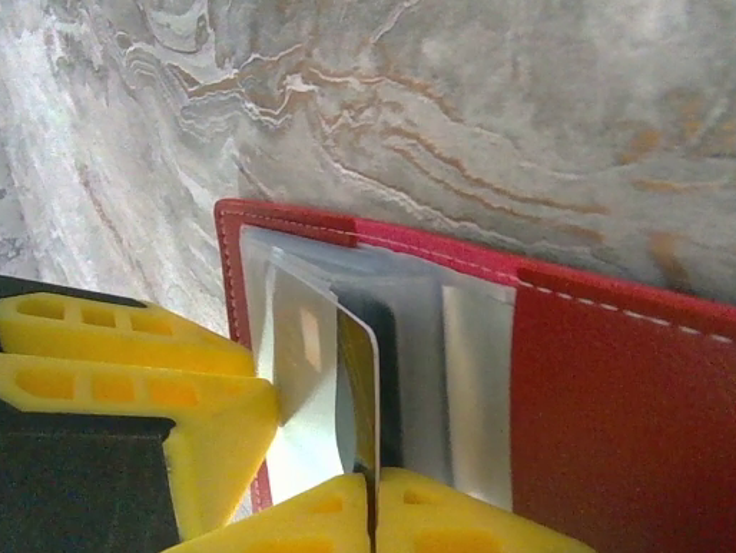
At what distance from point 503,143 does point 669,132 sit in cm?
2.3

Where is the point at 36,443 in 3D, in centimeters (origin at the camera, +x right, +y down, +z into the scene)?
(-5.4, 2.7, 8.9)

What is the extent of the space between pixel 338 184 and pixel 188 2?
7.3cm

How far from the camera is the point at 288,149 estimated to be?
0.409 feet

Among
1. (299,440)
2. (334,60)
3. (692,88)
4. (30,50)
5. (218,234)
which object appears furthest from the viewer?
(30,50)

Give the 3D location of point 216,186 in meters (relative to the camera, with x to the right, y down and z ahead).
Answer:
(-0.043, -0.026, 0.161)

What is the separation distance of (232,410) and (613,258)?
8.2cm

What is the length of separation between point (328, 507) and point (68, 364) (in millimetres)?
65

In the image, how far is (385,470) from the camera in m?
0.090

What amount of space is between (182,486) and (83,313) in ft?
0.188

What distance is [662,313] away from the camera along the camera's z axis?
6.3 cm

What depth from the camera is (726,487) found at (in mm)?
61

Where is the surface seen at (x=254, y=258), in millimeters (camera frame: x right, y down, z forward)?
(-28, -4, 140)

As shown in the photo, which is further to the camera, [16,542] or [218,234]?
[218,234]

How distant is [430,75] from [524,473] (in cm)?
6.2

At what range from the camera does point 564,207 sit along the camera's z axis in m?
0.073

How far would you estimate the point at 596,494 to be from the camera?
75 millimetres

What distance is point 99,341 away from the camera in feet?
0.427

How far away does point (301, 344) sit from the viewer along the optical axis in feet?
0.409

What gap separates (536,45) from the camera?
0.071 meters

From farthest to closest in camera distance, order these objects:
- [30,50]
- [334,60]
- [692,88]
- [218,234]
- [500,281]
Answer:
[30,50]
[218,234]
[334,60]
[500,281]
[692,88]

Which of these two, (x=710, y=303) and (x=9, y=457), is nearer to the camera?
(x=710, y=303)
